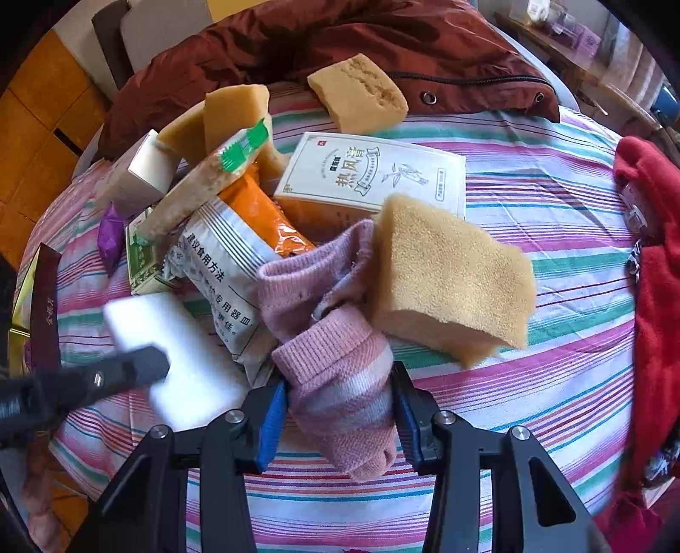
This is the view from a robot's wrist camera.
<question>Which is farther out, the pink sock at (335,362) or the orange packet at (264,212)? Reply in plain English.</question>
<answer>The orange packet is more distant.</answer>
<question>whether the yellow sponge at (450,277) is farther from the viewer than the grey-white printed packet at (216,272)
(Y/N)</question>
<answer>N</answer>
<question>How much more distant than the surface at (395,207) is the surface at (118,299) (millimeters)? Reply in plain English.</question>
<answer>The surface at (118,299) is 92 millimetres farther back.</answer>
<question>Is the surface at (202,405) set back farther from the camera than the striped tablecloth at (531,204)? (Y/N)</question>
<answer>N</answer>
<question>does the surface at (370,233) sit closer to the lens than the surface at (476,420) does
(Y/N)</question>
<answer>Y</answer>
<question>depth of the surface at (387,377)
(Unit: millimeters) Reply in plain English.</question>
<answer>Roughly 98 millimetres.</answer>
<question>what is distance between the yellow sponge at (450,277) and the orange packet at (264,212)
(Unit: millimeters) Reply in plain English.</question>
<answer>The distance is about 87 millimetres.</answer>
